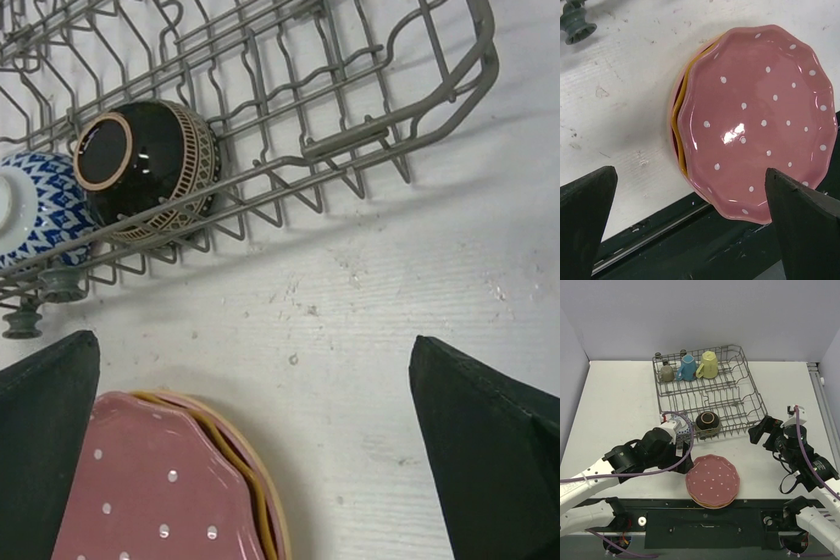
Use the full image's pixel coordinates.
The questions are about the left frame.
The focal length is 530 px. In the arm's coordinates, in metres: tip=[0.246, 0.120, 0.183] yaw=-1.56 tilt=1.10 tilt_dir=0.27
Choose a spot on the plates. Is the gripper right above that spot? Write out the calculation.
Plates: pixel (165, 484)
Spot straight below the gripper: (400, 354)
Error right in the picture: about -0.134 m
Error up in the picture: about -0.078 m
Picture right, in the arm's axes = (cos(yaw), sin(yaw)) = (cos(-1.56), sin(-1.56)) = (0.011, -1.000)
Picture up, in the arm's axes = (-sin(yaw), cos(yaw)) = (1.000, 0.011)
Move = error right * picture right + error up * picture up = -0.134 * (0.011, -1.000) + (-0.078) * (1.000, 0.011) = (-0.079, 0.133) m
Goal = tip + move = (0.246, 0.120) + (-0.079, 0.133) = (0.167, 0.253) m
Length of the move = sqrt((-0.079)^2 + 0.133^2) = 0.155 m
Lined up (within 0.02 m)? 0.155 >= 0.02, so no
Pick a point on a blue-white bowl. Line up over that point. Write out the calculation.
Blue-white bowl: pixel (24, 210)
Spot straight below the gripper: (400, 354)
Error right in the picture: about -0.257 m
Error up in the picture: about 0.108 m
Picture right, in the arm's axes = (cos(yaw), sin(yaw)) = (cos(-1.56), sin(-1.56)) = (0.011, -1.000)
Picture up, in the arm's axes = (-sin(yaw), cos(yaw)) = (1.000, 0.011)
Move = error right * picture right + error up * picture up = -0.257 * (0.011, -1.000) + 0.108 * (1.000, 0.011) = (0.105, 0.258) m
Goal = tip + move = (0.246, 0.120) + (0.105, 0.258) = (0.351, 0.378) m
Length of the move = sqrt(0.105^2 + 0.258^2) = 0.279 m
Lined up before moving (within 0.02 m)? 0.279 >= 0.02, so no
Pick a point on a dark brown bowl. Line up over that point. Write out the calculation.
Dark brown bowl: pixel (147, 168)
Spot straight below the gripper: (400, 354)
Error right in the picture: about -0.143 m
Error up in the picture: about 0.120 m
Picture right, in the arm's axes = (cos(yaw), sin(yaw)) = (cos(-1.56), sin(-1.56)) = (0.011, -1.000)
Picture up, in the arm's axes = (-sin(yaw), cos(yaw)) = (1.000, 0.011)
Move = error right * picture right + error up * picture up = -0.143 * (0.011, -1.000) + 0.120 * (1.000, 0.011) = (0.118, 0.144) m
Goal = tip + move = (0.246, 0.120) + (0.118, 0.144) = (0.364, 0.264) m
Length of the move = sqrt(0.118^2 + 0.144^2) = 0.186 m
Lined up before moving (within 0.02 m)? 0.186 >= 0.02, so no
